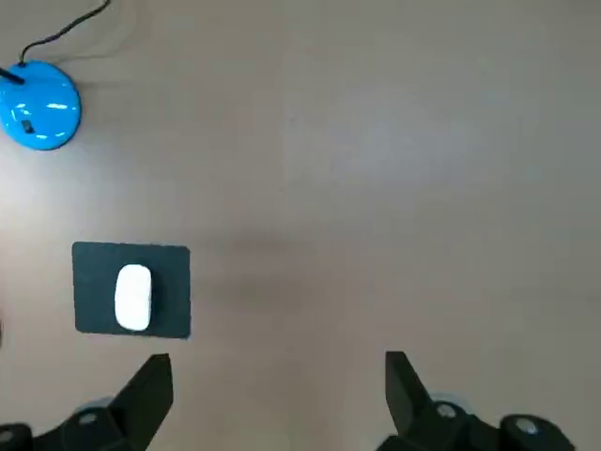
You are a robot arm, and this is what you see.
[request] i need the depth for the spot at pixel (132, 435)
[reply] 10.7 cm
[request] what is distance of the spot at pixel (426, 101) to the camera
[reply] 56.6 cm
[request] Say the depth of the spot at pixel (178, 245).
[reply] 60.4 cm
